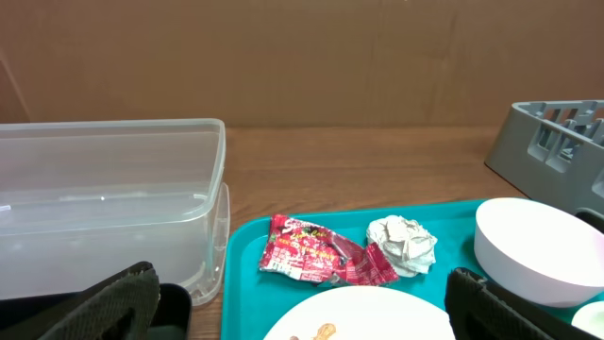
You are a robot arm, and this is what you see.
### Which way should the camera turn, right or left, for the bowl seen at <538, 246> to leave the frame before whatever is at the centre of the current view does?
Left

### Would the bowl seen at <538, 246> be left of centre in a horizontally flipped copy of this image?
Yes

